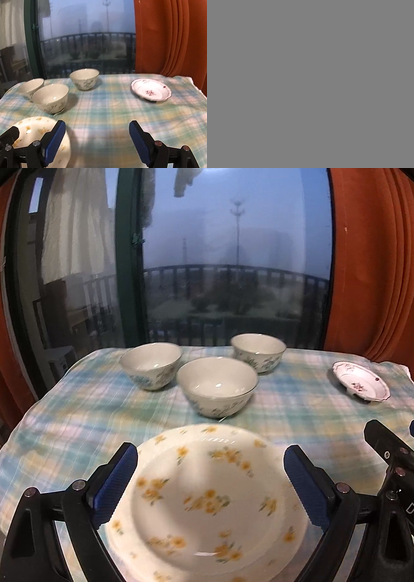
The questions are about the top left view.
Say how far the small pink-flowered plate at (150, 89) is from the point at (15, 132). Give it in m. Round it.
about 0.47 m
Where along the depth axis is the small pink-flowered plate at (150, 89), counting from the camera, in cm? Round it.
about 43 cm
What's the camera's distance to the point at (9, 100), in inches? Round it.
about 15 in
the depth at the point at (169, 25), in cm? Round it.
about 38 cm
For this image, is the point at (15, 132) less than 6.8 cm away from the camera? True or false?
false
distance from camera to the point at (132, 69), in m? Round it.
about 0.76 m
